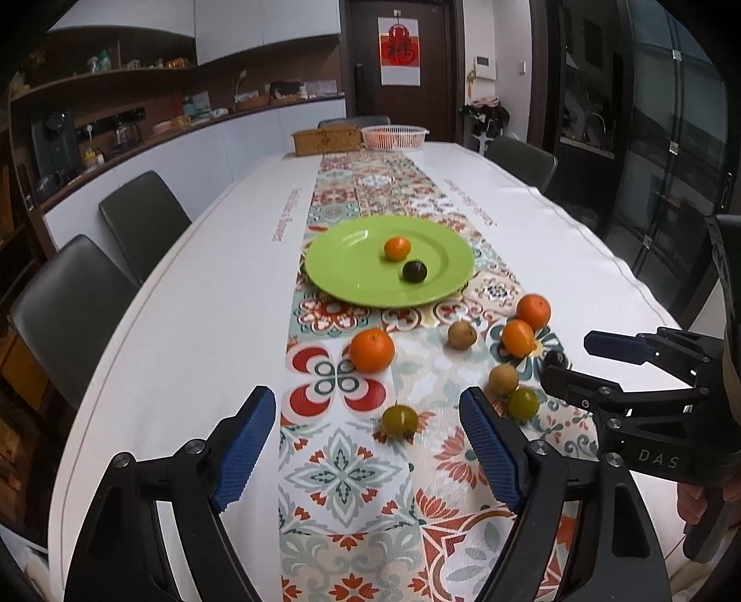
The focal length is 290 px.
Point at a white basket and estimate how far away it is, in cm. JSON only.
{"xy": [379, 136], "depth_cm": 90.4}
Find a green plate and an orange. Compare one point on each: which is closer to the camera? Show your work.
Green plate: at (348, 264), depth: about 37.3 cm
Orange: at (371, 348), depth: about 23.8 cm
Compare the depths: 23.8 < 37.3
Closer: orange
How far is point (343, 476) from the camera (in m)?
0.187
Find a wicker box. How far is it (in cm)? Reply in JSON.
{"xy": [341, 139], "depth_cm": 92.8}
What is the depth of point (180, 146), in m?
1.064
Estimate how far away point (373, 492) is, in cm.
17.7
